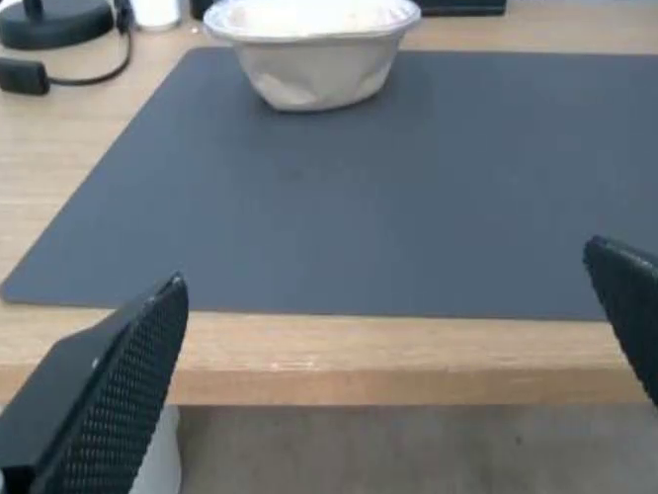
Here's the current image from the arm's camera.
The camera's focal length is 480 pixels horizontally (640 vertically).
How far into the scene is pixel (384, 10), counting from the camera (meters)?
0.497 m

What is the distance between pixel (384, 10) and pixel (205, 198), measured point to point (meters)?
0.264 m

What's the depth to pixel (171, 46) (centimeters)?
61.1 cm

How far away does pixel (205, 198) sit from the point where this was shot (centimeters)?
34.6 cm

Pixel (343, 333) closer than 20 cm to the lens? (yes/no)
No

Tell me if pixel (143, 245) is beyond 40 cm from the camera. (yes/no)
No

